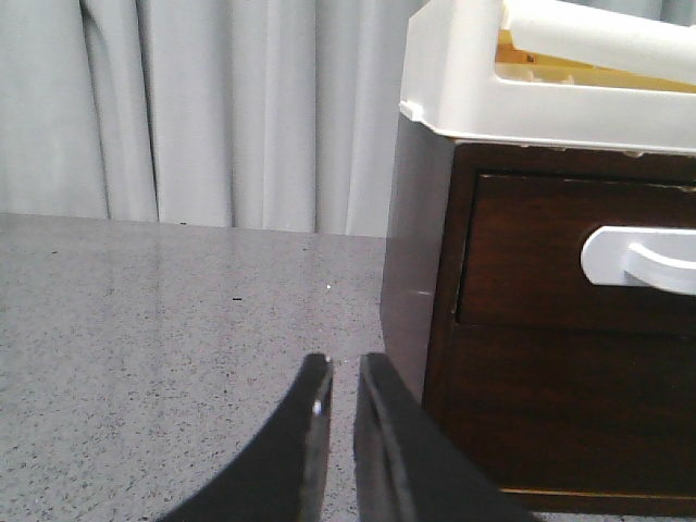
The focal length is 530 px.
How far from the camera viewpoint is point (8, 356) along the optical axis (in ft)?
1.434

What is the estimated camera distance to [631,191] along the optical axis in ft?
0.856

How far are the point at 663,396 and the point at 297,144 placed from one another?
22.95 inches

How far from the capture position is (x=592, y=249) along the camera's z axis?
263 millimetres

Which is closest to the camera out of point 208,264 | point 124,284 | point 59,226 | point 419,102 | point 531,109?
point 531,109

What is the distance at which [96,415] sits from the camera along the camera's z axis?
1.222 ft

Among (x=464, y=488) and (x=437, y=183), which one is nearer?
(x=464, y=488)

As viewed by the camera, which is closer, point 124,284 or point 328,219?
point 124,284

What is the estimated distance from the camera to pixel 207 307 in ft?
1.779

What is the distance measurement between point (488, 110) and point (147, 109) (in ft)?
2.077

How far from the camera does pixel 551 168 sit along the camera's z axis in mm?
259

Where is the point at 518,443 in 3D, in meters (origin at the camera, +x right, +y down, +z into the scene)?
(0.095, 0.114, 0.301)

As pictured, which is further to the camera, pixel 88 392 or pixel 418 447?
pixel 88 392

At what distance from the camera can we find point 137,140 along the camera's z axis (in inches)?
30.17

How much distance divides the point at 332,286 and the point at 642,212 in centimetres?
39.3

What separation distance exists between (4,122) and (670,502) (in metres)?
0.861

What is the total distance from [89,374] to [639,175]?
399mm

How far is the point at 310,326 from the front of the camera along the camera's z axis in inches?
20.32

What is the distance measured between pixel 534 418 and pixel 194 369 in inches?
10.44

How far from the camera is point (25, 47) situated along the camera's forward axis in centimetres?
72.2

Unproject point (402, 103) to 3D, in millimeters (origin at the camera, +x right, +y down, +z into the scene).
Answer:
(42, -105, 416)

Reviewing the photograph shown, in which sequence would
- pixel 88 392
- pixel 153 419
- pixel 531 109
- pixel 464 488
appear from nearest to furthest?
pixel 464 488
pixel 531 109
pixel 153 419
pixel 88 392

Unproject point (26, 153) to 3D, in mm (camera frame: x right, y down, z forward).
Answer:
(-458, -121, 771)
